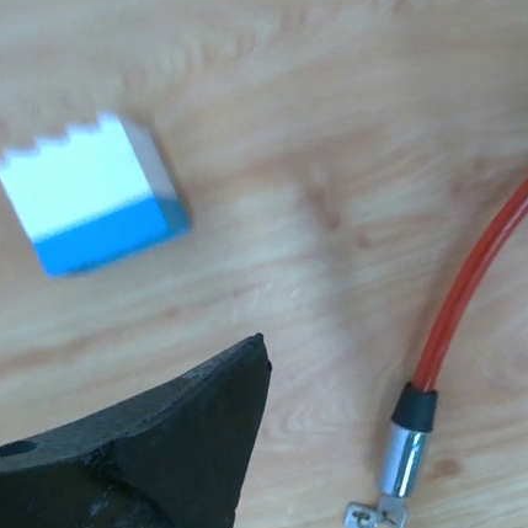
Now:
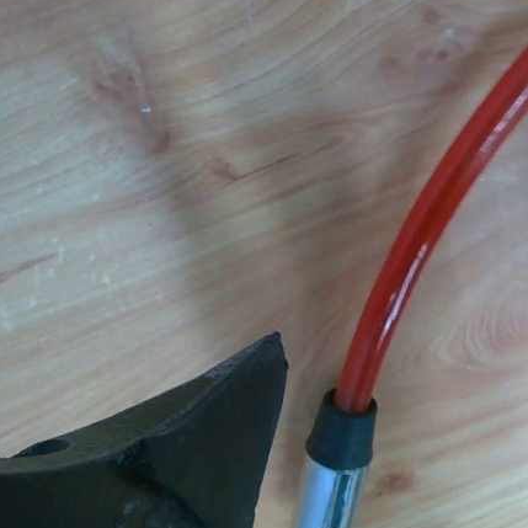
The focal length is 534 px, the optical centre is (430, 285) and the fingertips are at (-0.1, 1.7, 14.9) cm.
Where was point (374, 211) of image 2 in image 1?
[442, 270]
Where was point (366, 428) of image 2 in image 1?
[429, 404]
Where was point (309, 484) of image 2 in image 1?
[389, 443]
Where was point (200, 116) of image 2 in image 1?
[355, 213]
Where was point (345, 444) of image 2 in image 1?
[414, 413]
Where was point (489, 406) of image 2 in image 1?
[517, 414]
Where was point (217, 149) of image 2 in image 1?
[360, 231]
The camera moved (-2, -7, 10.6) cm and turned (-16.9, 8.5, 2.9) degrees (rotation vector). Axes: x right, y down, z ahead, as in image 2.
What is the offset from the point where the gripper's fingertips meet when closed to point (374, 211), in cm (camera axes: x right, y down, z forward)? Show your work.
Same point in image 1: (442, 270)
Lens distortion: small
Without the rotation = (442, 270) rotated by (16.9, -8.5, -2.9) degrees = (355, 107)
Shift in y = 107 - 211 = -104 px
Pixels from centre = 107 - 285 = -178 px
Depth = (focal length * move down - pixels from centre * move ahead) / shift = (534 * (-7) - (-178) * 10.6) / (-104) = (-3738 - (-1886.8)) / (-104) = -1851.2 / (-104) = 17.8 cm
Right of the camera = (x - centre x) * depth / focal length = (374 - 430) * 17.8 / 534 = -1.9 cm
Down from the camera = (y - centre y) * depth / focal length = (211 - 285) * 17.8 / 534 = -2.5 cm
Offset = (right, down, depth) - fingertips = (-1.9, -2.5, 17.8) - (-0.1, 1.7, 14.9) = (-1.8, -4.2, 2.9) cm
Would the fingertips close on that exact spot? no
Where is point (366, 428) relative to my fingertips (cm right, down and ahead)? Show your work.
Same point in image 1: (429, 404)
Lens distortion: small
Without the rotation = (429, 404) rotated by (16.9, -8.5, -2.9) degrees = (352, 247)
Shift in y = 247 - 428 = -181 px
Pixels from centre = 247 - 285 = -38 px
Depth = (focal length * move down - pixels from centre * move ahead) / shift = (534 * (-7) - (-38) * 10.6) / (-181) = (-3738 - (-402.8)) / (-181) = -3335.2 / (-181) = 18.4 cm
Right of the camera = (x - centre x) * depth / focal length = (366 - 430) * 18.4 / 534 = -2.2 cm
Down from the camera = (y - centre y) * depth / focal length = (428 - 285) * 18.4 / 534 = 4.9 cm
Offset = (right, down, depth) - fingertips = (-2.2, 4.9, 18.4) - (-0.1, 1.7, 14.9) = (-2.1, 3.2, 3.5) cm
Would the fingertips close on that exact spot? no
